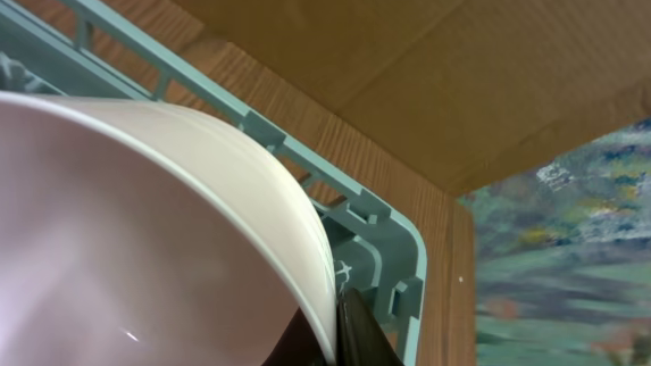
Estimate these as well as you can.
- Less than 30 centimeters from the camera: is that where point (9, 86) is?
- Yes.
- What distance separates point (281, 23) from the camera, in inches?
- Approx. 14.3 inches.
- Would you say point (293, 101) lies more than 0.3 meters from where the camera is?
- Yes.
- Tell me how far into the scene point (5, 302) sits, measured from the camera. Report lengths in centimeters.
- Approx. 10.1 centimeters.
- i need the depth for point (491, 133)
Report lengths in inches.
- Approx. 16.1 inches.
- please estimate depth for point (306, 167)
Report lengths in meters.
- Approx. 0.254 meters.
